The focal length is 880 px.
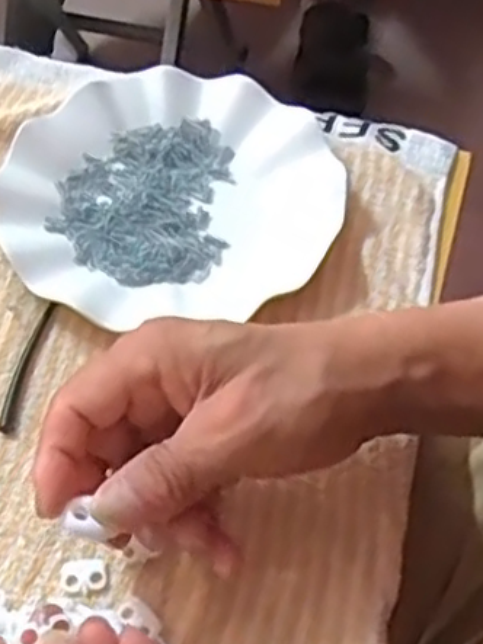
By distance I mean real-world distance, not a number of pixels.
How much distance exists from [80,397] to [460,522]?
22.4 centimetres

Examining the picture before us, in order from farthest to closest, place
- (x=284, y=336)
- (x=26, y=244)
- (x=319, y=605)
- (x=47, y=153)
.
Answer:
(x=47, y=153) > (x=26, y=244) > (x=319, y=605) > (x=284, y=336)

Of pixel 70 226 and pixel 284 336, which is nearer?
pixel 284 336

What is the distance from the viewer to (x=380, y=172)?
504mm

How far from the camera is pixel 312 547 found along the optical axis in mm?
381

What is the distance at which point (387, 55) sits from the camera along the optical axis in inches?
52.41

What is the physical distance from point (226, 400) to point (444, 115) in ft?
3.716

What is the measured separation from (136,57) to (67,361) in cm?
101.7

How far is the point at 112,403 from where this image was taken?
12.71 inches

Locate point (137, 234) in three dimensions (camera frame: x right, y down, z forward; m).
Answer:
(-0.056, -0.047, 0.465)

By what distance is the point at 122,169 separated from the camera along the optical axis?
0.495 metres

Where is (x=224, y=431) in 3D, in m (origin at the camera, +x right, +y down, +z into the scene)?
(-0.007, 0.037, 0.311)

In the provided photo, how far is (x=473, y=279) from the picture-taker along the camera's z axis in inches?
45.44

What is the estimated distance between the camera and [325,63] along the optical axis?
134.2cm

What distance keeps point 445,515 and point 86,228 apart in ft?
0.759

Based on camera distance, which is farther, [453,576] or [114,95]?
[114,95]

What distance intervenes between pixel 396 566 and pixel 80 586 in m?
0.129

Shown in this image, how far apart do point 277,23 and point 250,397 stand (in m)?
1.110

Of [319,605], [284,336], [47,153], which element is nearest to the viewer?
[284,336]

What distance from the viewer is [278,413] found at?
0.314 meters

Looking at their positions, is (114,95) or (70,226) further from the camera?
(114,95)

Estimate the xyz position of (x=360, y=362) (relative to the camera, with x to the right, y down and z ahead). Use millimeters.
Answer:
(42, 14, 331)

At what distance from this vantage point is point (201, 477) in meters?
0.311
